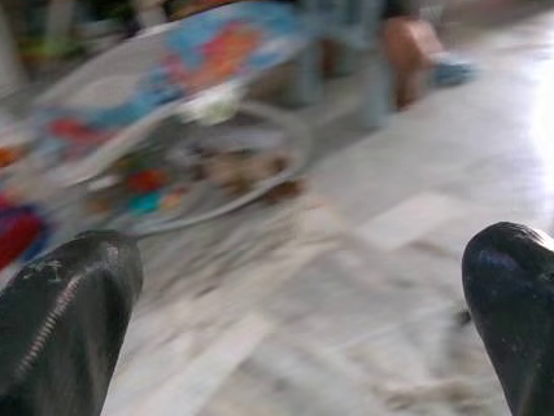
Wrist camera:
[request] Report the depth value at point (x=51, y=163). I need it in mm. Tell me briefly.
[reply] The camera's distance to point (x=51, y=163) comes out to 1147 mm.
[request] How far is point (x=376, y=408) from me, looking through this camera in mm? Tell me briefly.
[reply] The scene depth at point (x=376, y=408) is 919 mm.
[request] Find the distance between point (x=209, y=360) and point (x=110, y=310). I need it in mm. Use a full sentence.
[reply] Taking depth into account, point (x=209, y=360) and point (x=110, y=310) are 952 mm apart.
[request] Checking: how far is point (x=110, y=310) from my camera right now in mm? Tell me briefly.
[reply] Measured from the camera, point (x=110, y=310) is 80 mm away.
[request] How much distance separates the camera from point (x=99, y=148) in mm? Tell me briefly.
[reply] The camera sees point (x=99, y=148) at a depth of 1145 mm.
